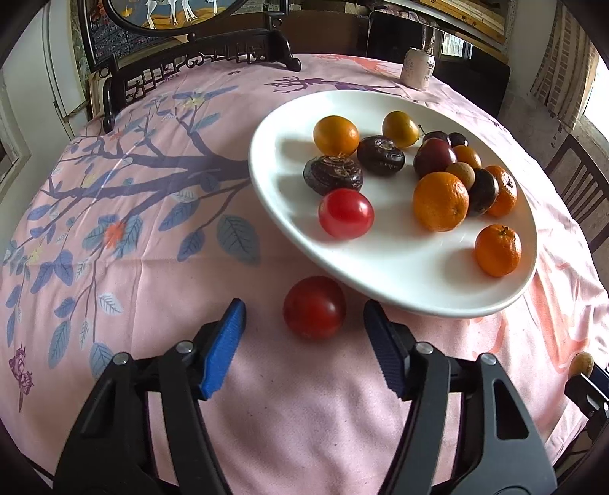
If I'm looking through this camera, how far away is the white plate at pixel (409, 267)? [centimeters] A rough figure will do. Around 13cm.
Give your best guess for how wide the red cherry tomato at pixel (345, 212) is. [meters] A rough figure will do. Around 0.03m.
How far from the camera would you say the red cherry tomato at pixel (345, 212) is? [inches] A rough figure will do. Around 5in.
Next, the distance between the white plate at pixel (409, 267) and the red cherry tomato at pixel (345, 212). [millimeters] Around 54mm.
